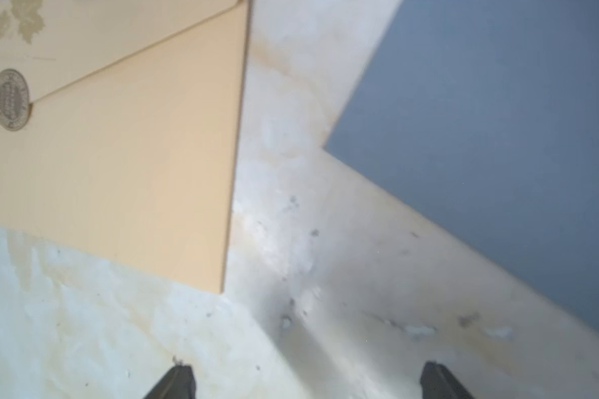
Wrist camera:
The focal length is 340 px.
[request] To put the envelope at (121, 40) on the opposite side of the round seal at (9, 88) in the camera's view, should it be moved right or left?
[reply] Left.
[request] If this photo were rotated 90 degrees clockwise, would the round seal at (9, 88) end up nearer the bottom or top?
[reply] Top.
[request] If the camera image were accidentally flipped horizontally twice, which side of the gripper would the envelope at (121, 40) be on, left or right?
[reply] Left.
